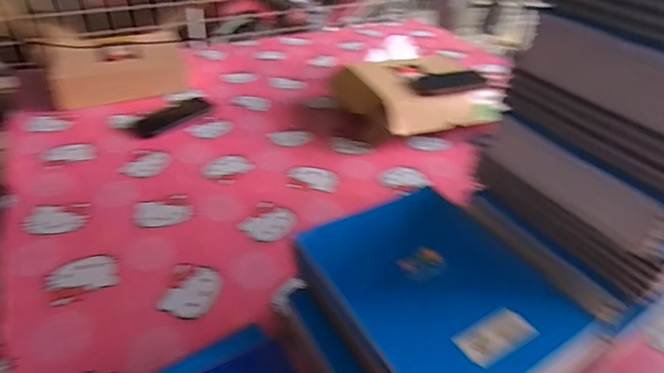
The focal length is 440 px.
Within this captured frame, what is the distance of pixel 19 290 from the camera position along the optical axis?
22.24 inches

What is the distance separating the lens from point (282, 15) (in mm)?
1488

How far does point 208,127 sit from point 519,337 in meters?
0.72

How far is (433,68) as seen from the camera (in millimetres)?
1042

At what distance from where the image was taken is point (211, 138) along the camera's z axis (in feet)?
2.89

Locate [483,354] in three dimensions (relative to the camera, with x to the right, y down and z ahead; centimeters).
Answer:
(13.3, 14.8, 38.8)

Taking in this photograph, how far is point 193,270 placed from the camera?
1.974ft

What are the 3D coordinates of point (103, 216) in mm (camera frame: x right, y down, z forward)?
(-357, 47, 687)

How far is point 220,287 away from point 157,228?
165 mm

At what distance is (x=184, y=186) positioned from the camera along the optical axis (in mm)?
743

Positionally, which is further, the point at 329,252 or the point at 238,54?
the point at 238,54

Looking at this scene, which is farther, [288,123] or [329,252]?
[288,123]

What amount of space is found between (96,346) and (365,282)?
1.043 ft

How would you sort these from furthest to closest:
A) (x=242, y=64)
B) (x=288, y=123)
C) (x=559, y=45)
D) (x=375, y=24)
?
1. (x=375, y=24)
2. (x=242, y=64)
3. (x=288, y=123)
4. (x=559, y=45)

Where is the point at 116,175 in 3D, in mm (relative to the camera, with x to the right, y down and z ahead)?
(-377, -20, 772)

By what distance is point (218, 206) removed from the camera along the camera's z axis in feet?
2.33

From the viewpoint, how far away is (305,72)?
1.20m

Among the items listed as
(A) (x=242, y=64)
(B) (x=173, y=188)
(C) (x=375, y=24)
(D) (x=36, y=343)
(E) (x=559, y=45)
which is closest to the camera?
(E) (x=559, y=45)

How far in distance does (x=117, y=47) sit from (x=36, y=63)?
0.26m

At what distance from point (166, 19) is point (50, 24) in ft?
0.97

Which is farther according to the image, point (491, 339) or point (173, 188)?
point (173, 188)

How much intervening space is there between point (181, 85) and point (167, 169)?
319 mm

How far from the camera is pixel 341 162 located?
0.84 meters
